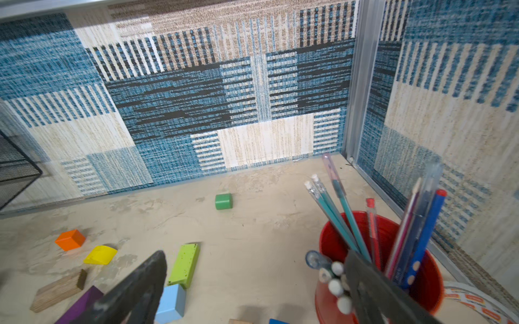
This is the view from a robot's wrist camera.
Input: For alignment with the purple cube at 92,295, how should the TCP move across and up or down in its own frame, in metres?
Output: left 0.237 m, then down 0.191 m
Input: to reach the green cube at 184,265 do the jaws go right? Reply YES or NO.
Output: NO
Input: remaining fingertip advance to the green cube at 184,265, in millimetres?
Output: approximately 125 mm
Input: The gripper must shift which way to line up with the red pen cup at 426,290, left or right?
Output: right
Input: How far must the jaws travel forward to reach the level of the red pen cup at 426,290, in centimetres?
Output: approximately 3.0 cm
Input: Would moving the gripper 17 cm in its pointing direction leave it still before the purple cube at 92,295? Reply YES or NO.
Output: NO
